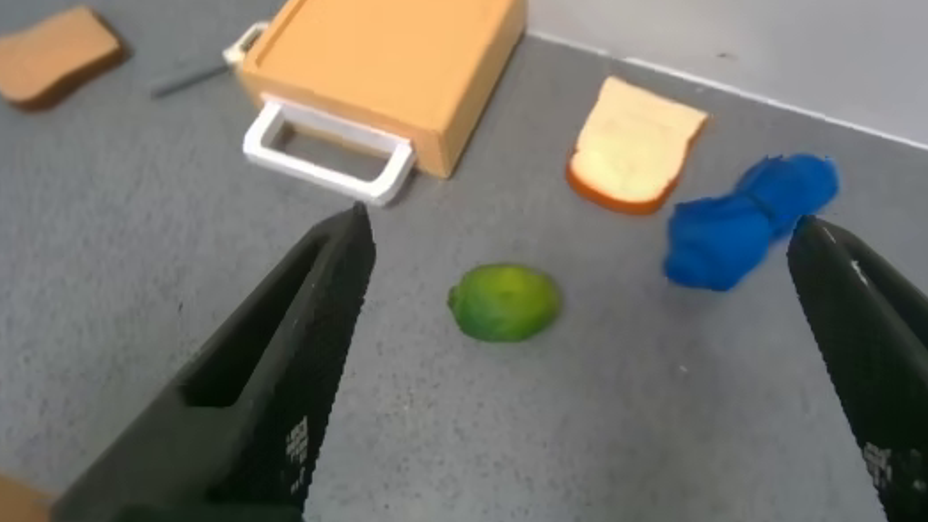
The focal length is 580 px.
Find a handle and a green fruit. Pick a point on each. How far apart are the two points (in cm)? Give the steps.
Handle: pixel (283, 110), depth ≈ 52.4 cm
Green fruit: pixel (503, 300), depth ≈ 43.3 cm
Difference in the image plane ≈ 26.5 cm
Depth difference = 52.4 - 43.3 = 9.1 cm
Total distance = √(difference in the image plane² + depth difference²) = √(26.5² + 9.1²) = 28.0 cm
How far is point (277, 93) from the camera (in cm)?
50.5
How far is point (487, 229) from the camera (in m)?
0.523
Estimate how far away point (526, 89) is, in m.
0.591
